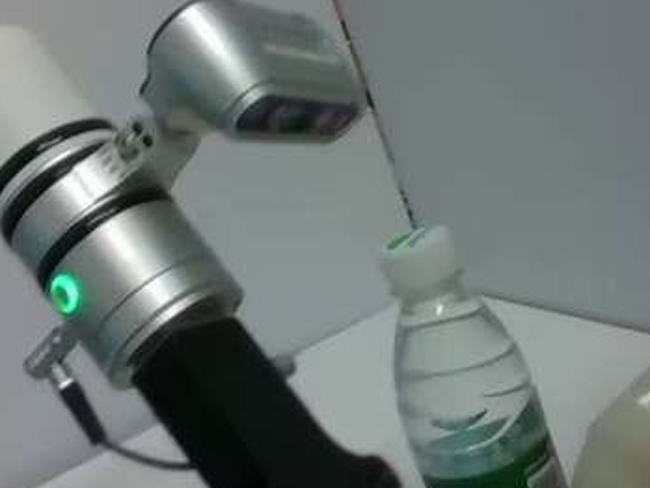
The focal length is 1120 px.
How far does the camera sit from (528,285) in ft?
2.843

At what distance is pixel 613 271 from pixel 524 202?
9.4 centimetres

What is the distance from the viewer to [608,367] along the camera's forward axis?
72.3 centimetres

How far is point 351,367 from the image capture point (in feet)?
2.928

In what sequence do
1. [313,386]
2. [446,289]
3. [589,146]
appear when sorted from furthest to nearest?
[313,386], [589,146], [446,289]

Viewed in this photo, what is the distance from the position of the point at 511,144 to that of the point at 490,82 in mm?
47

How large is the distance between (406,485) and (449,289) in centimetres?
23.7

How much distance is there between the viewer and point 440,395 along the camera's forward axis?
469 millimetres

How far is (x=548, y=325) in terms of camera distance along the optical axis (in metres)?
0.828

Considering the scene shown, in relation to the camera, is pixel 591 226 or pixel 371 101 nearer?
pixel 591 226

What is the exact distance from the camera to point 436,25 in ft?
2.704

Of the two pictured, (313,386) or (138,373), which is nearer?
(138,373)

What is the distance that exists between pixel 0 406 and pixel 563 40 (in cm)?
51.4

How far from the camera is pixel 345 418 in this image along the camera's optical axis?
31.40 inches

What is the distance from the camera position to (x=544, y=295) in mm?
852

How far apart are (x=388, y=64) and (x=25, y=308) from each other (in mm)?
348

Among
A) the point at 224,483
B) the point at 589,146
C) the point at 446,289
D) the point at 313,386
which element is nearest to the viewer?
the point at 224,483

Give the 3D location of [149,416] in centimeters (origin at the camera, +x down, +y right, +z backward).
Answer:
(14.1, -14.3, -93.8)

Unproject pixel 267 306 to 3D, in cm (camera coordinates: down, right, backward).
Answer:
(5.3, -4.9, -96.3)

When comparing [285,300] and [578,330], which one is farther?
[285,300]

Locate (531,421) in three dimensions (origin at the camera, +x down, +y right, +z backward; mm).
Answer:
(75, 87, -475)

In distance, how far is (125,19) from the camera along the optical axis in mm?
889
